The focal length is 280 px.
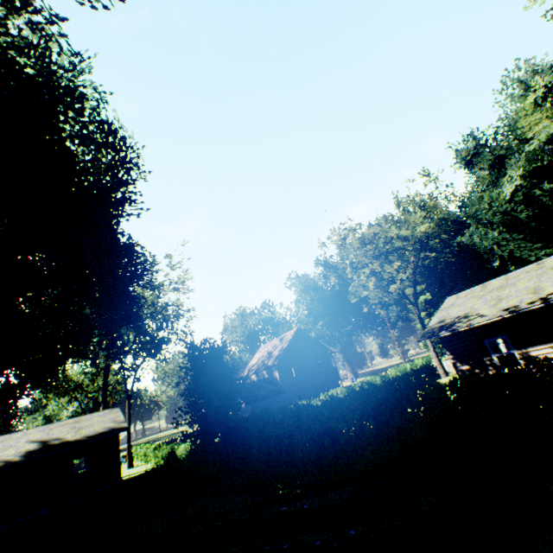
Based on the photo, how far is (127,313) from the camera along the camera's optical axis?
21625mm

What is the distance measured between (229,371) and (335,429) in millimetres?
8192

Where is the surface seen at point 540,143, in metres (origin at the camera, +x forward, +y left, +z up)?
(39.88, -38.07, 19.25)

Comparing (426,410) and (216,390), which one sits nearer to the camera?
(426,410)

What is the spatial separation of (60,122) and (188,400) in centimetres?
1481

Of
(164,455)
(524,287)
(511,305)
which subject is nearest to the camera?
(511,305)

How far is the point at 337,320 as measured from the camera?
75.1m

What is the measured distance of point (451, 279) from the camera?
228ft

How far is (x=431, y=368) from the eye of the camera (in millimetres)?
34281

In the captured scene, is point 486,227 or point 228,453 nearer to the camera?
point 228,453

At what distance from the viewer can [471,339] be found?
1478 cm

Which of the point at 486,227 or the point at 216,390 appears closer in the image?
the point at 216,390

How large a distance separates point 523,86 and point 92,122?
56552 millimetres

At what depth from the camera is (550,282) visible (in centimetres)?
1289

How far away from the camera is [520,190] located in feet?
142

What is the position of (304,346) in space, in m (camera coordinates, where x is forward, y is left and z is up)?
(41.12, -4.18, -10.47)

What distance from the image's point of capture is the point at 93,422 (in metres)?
24.0

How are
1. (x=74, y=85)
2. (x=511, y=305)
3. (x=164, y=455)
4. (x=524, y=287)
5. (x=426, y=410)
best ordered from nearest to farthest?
(x=426, y=410)
(x=511, y=305)
(x=524, y=287)
(x=74, y=85)
(x=164, y=455)

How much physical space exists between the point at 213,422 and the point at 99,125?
1681 cm

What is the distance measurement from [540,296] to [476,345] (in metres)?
3.82

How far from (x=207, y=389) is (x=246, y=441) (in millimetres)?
3594

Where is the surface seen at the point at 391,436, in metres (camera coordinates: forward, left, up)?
(8.23, -3.43, -4.77)

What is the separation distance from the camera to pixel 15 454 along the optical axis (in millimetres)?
19297
